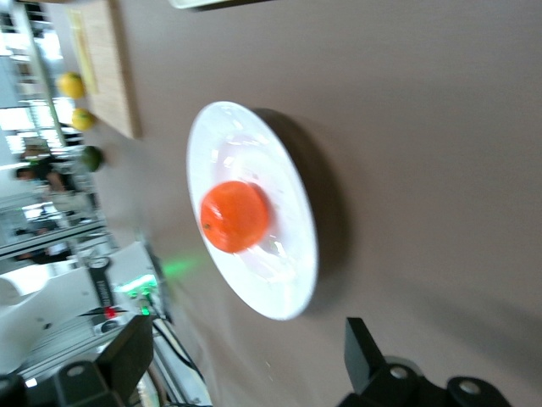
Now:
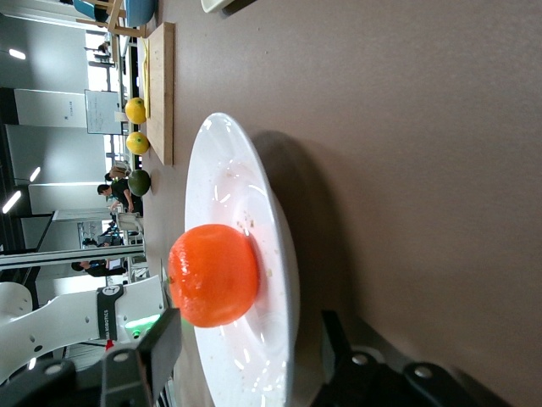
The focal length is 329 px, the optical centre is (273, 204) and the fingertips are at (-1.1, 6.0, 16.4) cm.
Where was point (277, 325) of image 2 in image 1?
[291, 238]
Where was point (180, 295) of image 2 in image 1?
[218, 234]
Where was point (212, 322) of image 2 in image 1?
[243, 246]
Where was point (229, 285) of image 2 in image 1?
[252, 220]
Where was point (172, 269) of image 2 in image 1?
[206, 218]
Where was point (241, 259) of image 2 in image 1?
[256, 202]
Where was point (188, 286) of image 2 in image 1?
[225, 226]
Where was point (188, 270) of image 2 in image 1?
[222, 215]
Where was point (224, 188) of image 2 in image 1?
[226, 154]
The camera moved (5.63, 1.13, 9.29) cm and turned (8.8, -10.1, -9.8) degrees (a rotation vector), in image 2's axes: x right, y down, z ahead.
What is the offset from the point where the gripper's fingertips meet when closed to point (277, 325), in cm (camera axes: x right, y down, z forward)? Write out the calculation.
Same point in image 1: (291, 238)
Lens distortion: small
Corrected for the turn = (291, 238) rotated by (-8.8, 10.1, 9.8) degrees = (341, 300)
Shift in x = 341 - 277 = 64 px
Pixels from centre = 341 - 273 = 68 px
Depth = (focal length * move right - pixels from centre * move ahead) / shift = (329 * 5.63 - 68 * 9.29) / 64 = (1852.27 - 631.72) / 64 = 1220.55 / 64 = 19.1 cm
Right of the camera = (x - centre x) * depth / focal length = (277 - 273) * 19.1 / 329 = 0.2 cm
Down from the camera = (y - centre y) * depth / focal length = (325 - 204) * 19.1 / 329 = 7.0 cm
Offset = (right, down, depth) - fingertips = (0.2, 7.0, 19.1) - (-1.1, 6.0, 16.4) = (1.3, 1.0, 2.7) cm
If I closed now, would that point be between the fingertips? no
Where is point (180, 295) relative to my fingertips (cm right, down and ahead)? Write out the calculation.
Same point in image 1: (218, 234)
Lens distortion: small
Corrected for the turn = (218, 234) rotated by (-8.8, 10.1, 9.8) degrees = (267, 280)
Shift in x = 267 - 180 = 87 px
Pixels from centre = 267 - 273 = -6 px
Depth = (focal length * move right - pixels from centre * move ahead) / shift = (329 * 5.63 - (-6) * 9.29) / 87 = (1852.27 - (-55.74)) / 87 = 1908.01 / 87 = 21.9 cm
Right of the camera = (x - centre x) * depth / focal length = (180 - 273) * 21.9 / 329 = -6.2 cm
Down from the camera = (y - centre y) * depth / focal length = (295 - 204) * 21.9 / 329 = 6.1 cm
Offset = (right, down, depth) - fingertips = (-6.2, 6.1, 21.9) - (-1.1, 6.0, 16.4) = (-5.1, 0.1, 5.5) cm
If I closed now, would that point be between the fingertips? no
